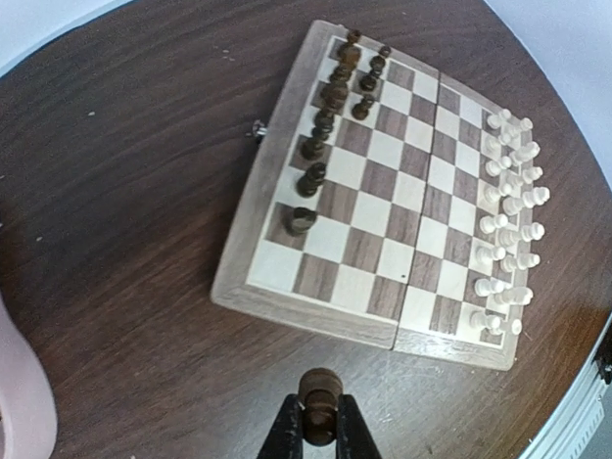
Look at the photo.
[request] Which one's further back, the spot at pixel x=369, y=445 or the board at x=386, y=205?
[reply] the board at x=386, y=205
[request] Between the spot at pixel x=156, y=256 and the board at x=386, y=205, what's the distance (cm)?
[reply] 19.0cm
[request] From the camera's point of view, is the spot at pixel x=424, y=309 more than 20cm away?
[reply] yes
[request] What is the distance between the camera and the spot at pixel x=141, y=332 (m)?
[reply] 0.228m
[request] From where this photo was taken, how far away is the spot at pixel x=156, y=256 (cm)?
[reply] 24.2cm
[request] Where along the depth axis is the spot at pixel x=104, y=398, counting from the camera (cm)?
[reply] 20.8cm
